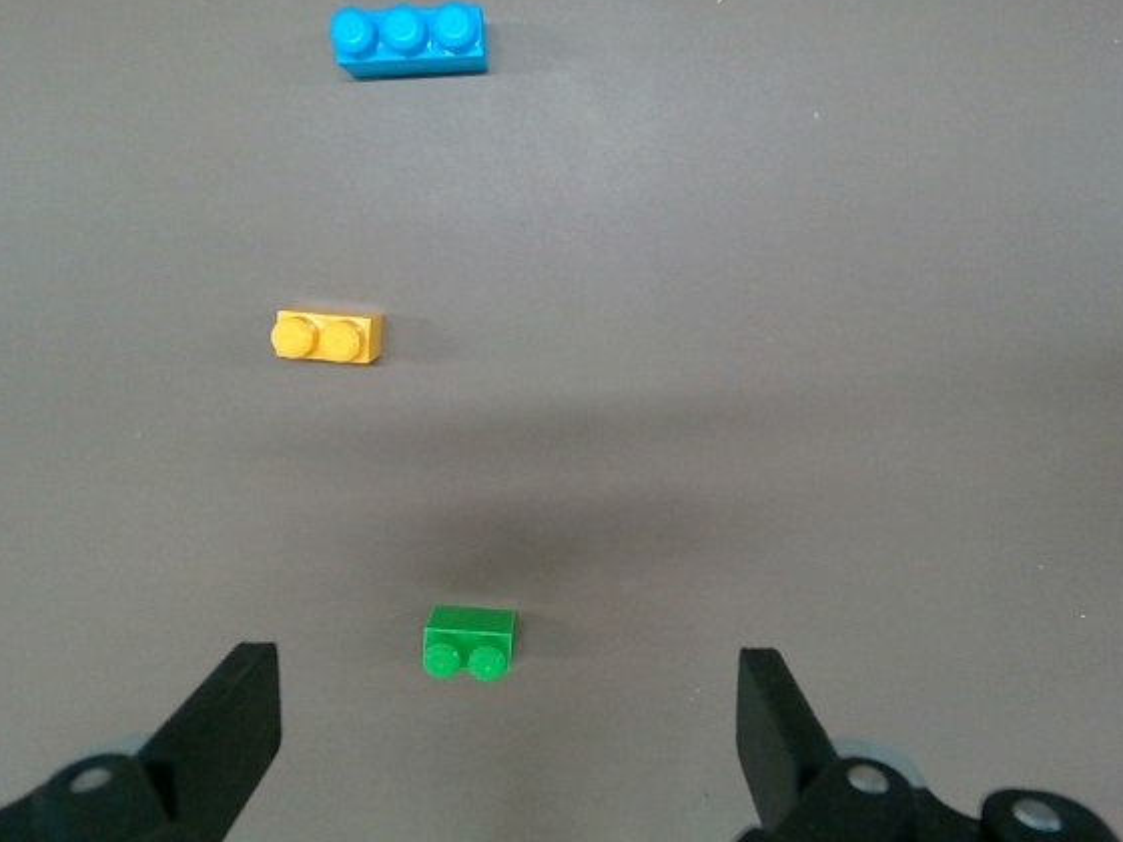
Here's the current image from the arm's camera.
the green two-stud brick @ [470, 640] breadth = 6.5 cm.
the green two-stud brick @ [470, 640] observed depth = 55.9 cm.
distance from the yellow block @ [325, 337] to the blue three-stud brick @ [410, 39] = 19.7 cm.
